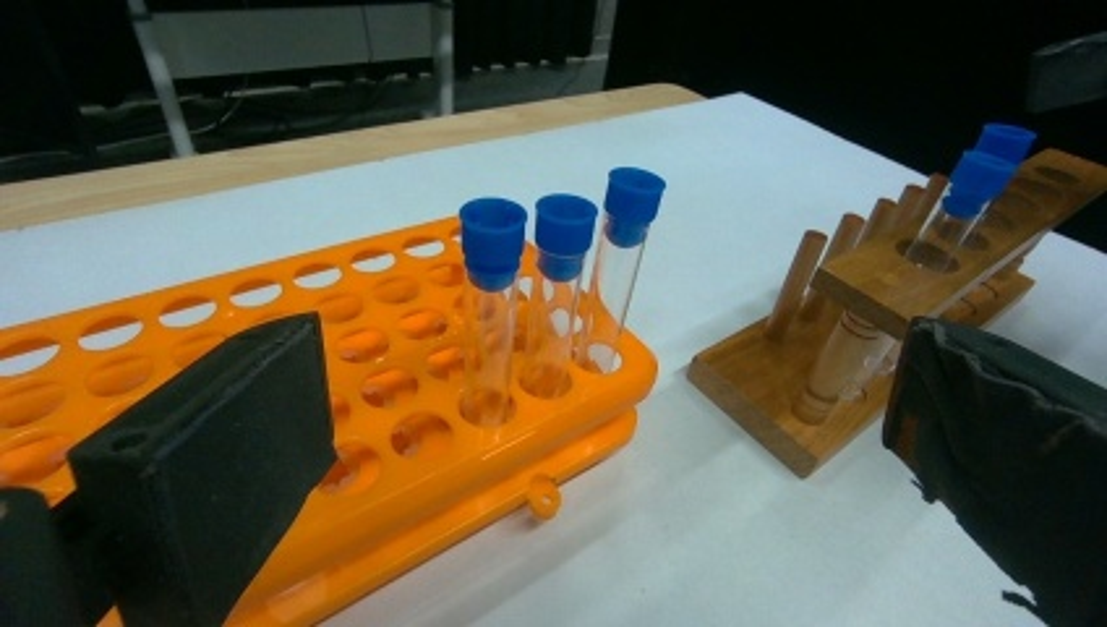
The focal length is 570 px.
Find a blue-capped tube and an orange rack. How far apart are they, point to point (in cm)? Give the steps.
Blue-capped tube: at (567, 212), depth ≈ 14.9 cm
Orange rack: at (432, 476), depth ≈ 15.8 cm
Gap across the image ≈ 8.1 cm
Depth gap = 15.8 − 14.9 = 0.9 cm
Total distance = √(gap across the image² + depth gap²) = √(8.1² + 0.9²) = 8.1 cm
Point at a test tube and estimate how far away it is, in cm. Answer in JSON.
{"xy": [494, 218], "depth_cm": 14.0}
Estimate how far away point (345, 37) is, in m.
1.58
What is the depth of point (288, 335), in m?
0.08
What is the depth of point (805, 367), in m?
0.26
